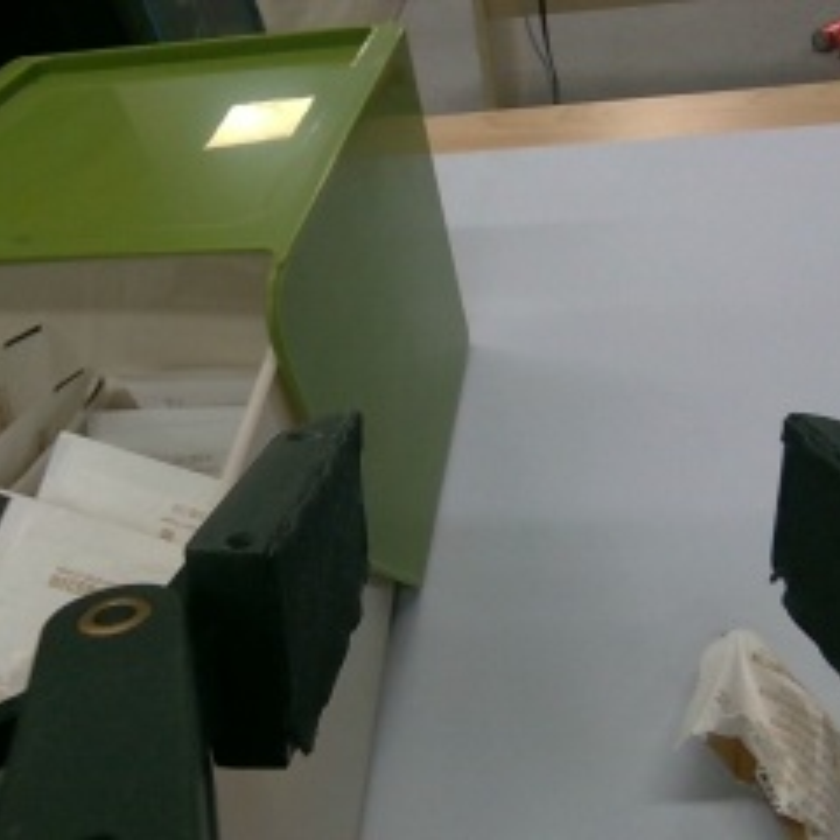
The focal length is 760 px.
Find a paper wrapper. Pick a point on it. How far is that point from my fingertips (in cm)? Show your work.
Where the fingertips would meet: at (569, 463), depth: about 11.2 cm
Paper wrapper: at (754, 715), depth: about 18.5 cm
Ahead = object depth - fingertip depth = 18.5 - 11.2 = 7.3 cm
Right of the fingertips: about 5.1 cm
Down from the fingertips: about 6.6 cm
Straight-line distance = sqrt(ahead^2 + right^2 + down^2) = sqrt(7.3^2 + 5.1^2 + 6.6^2) = 11.1 cm
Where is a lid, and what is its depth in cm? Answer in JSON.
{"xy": [131, 148], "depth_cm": 19.8}
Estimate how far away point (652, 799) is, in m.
0.19
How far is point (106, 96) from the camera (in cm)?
22.8
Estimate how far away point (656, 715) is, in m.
0.21
